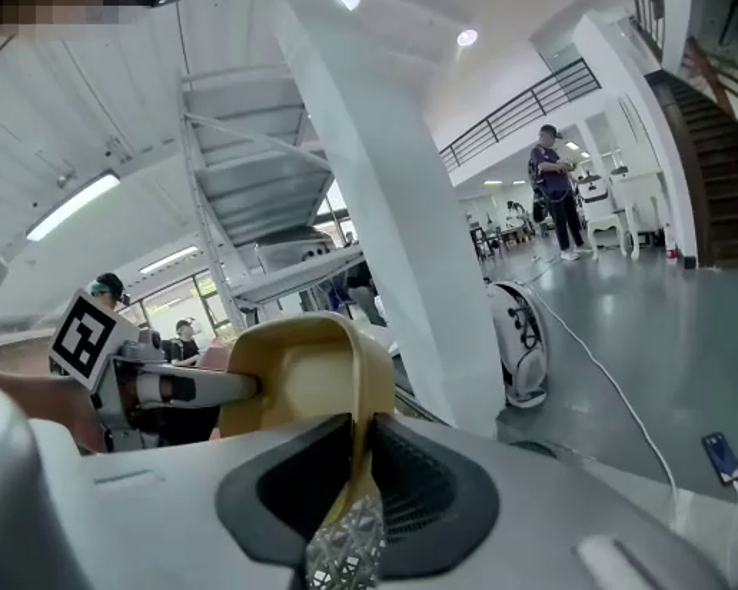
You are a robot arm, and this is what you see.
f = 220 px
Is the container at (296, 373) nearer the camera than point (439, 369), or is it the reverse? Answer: The container at (296, 373) is in front.
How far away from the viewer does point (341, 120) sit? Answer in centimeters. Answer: Roughly 49.3 centimeters from the viewpoint.
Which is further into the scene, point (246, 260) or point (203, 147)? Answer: The farther one is point (246, 260).
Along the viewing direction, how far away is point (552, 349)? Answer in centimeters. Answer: I'd estimate 81.0 centimeters.
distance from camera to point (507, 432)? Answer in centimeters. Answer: Close to 54.6 centimeters.
